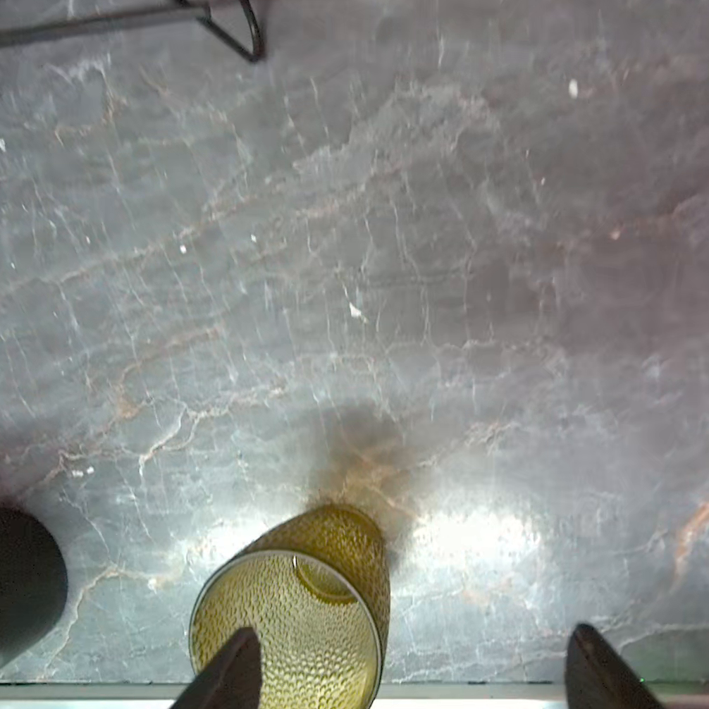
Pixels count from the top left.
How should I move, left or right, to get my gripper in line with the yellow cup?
left
